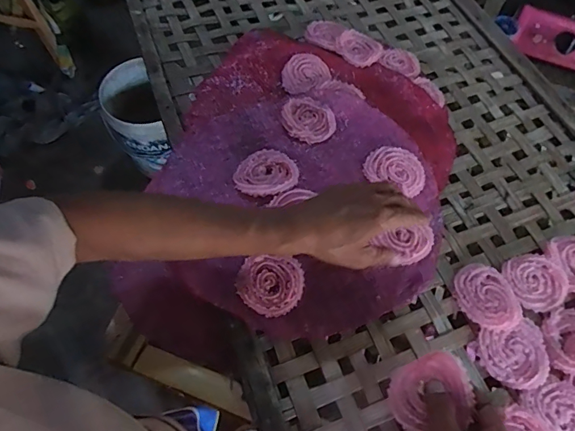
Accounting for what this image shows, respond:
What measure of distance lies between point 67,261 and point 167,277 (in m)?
0.137

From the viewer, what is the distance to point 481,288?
19.41 inches

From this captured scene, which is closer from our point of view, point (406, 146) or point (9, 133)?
point (406, 146)

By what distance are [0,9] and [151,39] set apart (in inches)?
43.68

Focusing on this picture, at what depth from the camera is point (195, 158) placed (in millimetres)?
540

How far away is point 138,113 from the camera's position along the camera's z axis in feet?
4.744

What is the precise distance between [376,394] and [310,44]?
1.704ft

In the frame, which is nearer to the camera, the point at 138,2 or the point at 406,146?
the point at 406,146

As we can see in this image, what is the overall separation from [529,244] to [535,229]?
0.083 ft

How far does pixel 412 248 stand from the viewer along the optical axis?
1.681 ft

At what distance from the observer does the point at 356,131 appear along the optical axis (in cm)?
57.7

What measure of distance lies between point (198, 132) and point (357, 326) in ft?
1.030

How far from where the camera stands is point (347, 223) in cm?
40.5

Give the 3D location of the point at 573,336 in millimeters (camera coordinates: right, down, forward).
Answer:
(316, 134, 475)

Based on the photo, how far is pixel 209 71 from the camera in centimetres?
62.5

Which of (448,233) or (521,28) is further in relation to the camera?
(521,28)

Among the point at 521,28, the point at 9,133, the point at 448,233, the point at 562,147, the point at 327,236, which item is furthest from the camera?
the point at 9,133

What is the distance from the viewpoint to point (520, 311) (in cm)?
47.7

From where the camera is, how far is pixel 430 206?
21.52 inches

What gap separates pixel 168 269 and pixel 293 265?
13.9 cm

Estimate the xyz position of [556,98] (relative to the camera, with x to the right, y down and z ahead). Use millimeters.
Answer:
(411, -178, 658)

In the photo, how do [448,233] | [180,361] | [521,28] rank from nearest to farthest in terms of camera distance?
[180,361]
[448,233]
[521,28]

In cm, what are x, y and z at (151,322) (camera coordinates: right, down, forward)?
(-14.6, 11.6, 46.2)
